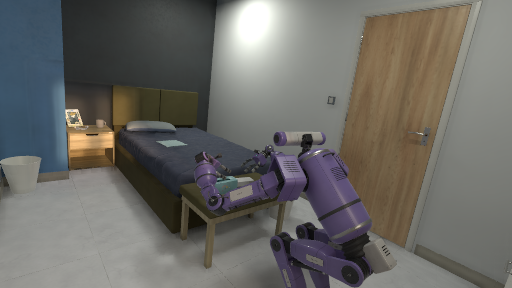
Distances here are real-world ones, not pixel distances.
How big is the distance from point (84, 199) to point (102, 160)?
3.719ft

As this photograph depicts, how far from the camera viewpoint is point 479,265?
185.2cm

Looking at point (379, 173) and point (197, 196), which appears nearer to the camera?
point (197, 196)

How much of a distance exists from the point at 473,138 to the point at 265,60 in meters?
2.411

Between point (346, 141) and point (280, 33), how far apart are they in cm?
162.1

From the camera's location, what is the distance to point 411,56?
2.112 metres

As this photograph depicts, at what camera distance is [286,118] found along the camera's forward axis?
3189 millimetres

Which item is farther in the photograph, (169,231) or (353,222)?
(169,231)

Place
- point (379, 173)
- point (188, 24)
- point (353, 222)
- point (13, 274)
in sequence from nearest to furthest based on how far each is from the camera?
point (353, 222) → point (13, 274) → point (379, 173) → point (188, 24)

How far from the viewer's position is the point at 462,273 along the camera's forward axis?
6.310 ft

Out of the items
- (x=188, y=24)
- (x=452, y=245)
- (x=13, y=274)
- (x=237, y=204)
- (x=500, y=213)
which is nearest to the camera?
(x=237, y=204)

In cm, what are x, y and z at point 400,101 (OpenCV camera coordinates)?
(125.8, -37.0, 219.3)

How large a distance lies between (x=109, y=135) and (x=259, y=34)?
2.383m

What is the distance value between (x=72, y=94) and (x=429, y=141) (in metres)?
4.007

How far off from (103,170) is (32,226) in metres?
1.284

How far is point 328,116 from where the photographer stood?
273.4cm

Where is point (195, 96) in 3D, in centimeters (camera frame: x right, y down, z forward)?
(-99.6, -78.2, 414.4)

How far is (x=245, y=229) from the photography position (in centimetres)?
222.7

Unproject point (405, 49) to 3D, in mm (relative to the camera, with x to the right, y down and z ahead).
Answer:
(1272, -804, 2143)

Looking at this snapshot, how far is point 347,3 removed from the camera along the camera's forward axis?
2.505m

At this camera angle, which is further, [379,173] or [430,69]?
[379,173]

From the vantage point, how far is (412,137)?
2138mm

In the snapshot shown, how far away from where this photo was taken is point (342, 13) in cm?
255.0
